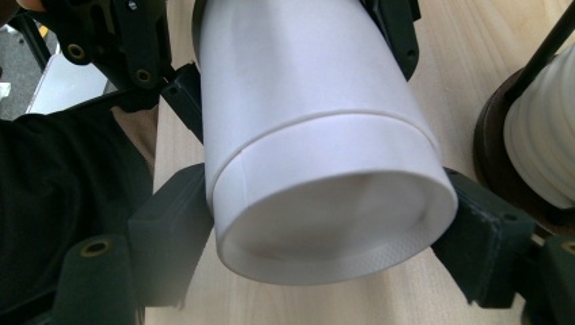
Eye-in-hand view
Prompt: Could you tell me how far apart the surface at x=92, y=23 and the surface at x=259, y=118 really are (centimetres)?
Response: 7.0cm

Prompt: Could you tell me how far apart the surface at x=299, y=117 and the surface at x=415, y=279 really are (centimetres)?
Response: 12.9cm

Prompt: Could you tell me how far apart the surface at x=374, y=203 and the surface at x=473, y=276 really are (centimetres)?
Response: 3.2cm

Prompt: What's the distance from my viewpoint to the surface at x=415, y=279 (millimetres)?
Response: 148mm

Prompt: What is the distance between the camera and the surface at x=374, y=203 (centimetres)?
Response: 6.3cm

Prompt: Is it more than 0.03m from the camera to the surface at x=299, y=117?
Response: yes

